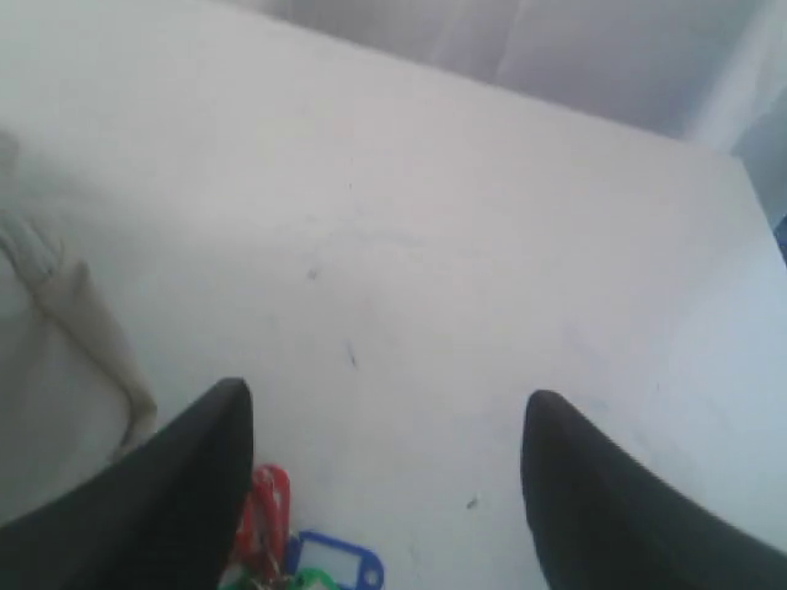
To bring the cream strap located at (100, 346) into the middle of the view after focusing on the key tags located at (309, 559), should I tell the operator to pan right or left?
A: left
B: right
=> A
After swapping the positions of the key tags located at (309, 559) and the cream strap located at (100, 346) in an editor, which side of the key tags located at (309, 559) is the cream strap located at (100, 346) on, left or right?
A: right
B: left
=> A
